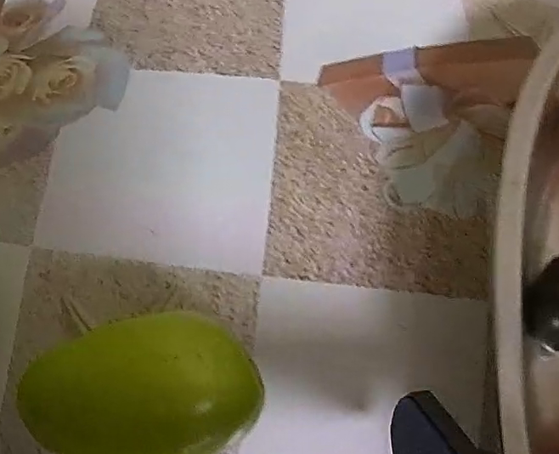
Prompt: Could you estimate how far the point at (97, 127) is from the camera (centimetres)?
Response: 14.9 cm

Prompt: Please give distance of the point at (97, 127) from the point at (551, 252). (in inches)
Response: 5.6 in

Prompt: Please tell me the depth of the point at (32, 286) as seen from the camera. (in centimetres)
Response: 13.3 cm

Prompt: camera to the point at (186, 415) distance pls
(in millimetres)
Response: 96 mm

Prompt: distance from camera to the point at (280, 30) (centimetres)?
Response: 16.4 cm

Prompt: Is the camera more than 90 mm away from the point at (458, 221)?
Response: yes

